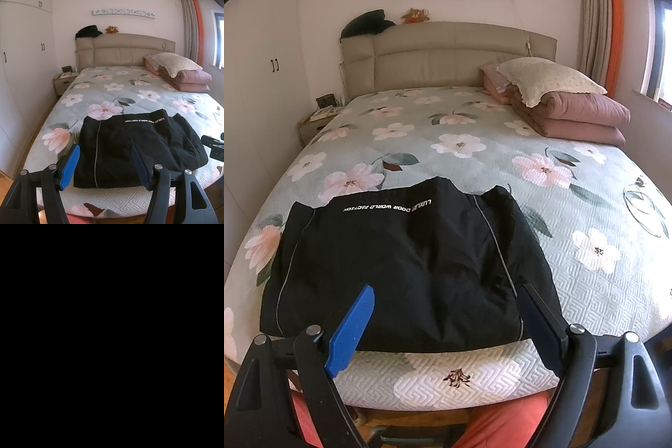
The distance of the folded mauve duvet seen at (188, 80) from the bed seen at (109, 96) is about eight hundred forty-three millimetres.
The spot at pixel (31, 84) has a depth from the camera of one thousand one hundred forty-five millimetres.
The camera depth at the folded black jacket seen at (120, 140) is three hundred thirty-seven millimetres.
The distance from the camera to the folded mauve duvet seen at (188, 80) is eight hundred fifty-four millimetres.
In this image, the depth of the cream pillow seen at (176, 63) is roughly nine hundred thirty-five millimetres.
The direct distance between the cream pillow seen at (176, 63) and the folded black jacket seen at (120, 140) works out to one thousand one hundred twenty millimetres.
From the camera's viewpoint, the farther of the spot at pixel (63, 32) and the bed seen at (109, 96) is the spot at pixel (63, 32).
The camera depth at the spot at pixel (36, 164) is three hundred thirty-five millimetres.
